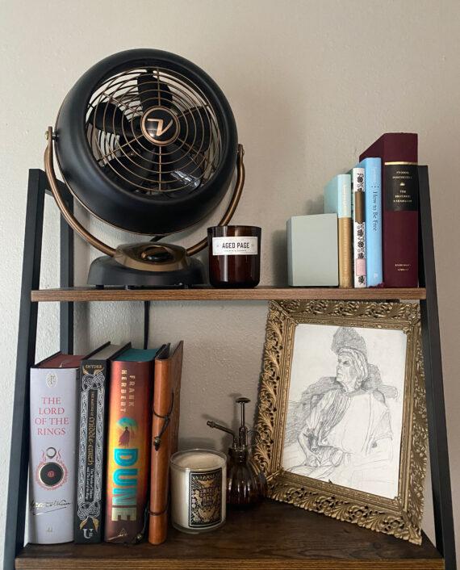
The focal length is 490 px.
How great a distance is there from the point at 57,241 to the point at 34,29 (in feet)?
1.42

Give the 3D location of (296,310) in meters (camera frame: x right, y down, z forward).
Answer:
(0.13, 0.05, 0.95)

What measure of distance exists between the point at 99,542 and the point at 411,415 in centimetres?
55

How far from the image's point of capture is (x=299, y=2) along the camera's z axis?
1006mm

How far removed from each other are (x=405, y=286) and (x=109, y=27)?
2.54ft

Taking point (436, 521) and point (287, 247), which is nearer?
point (436, 521)

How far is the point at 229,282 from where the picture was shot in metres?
0.80

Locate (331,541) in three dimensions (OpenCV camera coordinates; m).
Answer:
(0.16, 0.41, 0.78)

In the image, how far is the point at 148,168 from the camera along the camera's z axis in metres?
0.83

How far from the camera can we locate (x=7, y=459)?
39.5 inches

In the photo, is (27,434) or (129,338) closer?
(27,434)

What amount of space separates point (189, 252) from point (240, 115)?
1.03 ft

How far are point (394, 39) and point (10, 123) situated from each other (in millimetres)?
802

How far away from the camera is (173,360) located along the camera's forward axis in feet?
2.70

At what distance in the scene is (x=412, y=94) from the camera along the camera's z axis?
1006 millimetres

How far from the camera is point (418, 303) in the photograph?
2.74 ft

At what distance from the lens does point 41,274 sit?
1.00 m

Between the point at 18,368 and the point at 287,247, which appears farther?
the point at 287,247

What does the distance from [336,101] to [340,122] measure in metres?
0.04

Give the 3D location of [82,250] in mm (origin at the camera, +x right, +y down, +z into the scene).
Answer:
(-306, -71, 1015)

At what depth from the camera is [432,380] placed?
0.76m
